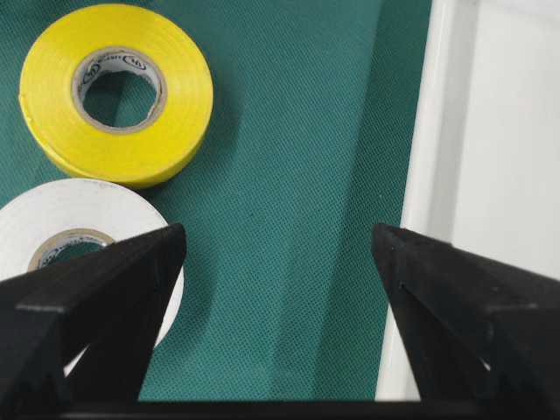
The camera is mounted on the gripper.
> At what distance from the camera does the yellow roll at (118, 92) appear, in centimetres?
24.6 cm
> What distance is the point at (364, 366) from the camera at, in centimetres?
24.3 cm
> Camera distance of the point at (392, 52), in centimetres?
27.7 cm
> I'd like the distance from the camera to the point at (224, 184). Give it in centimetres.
24.7 cm
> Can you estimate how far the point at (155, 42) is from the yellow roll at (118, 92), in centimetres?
2.8 cm
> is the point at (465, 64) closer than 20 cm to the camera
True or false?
false
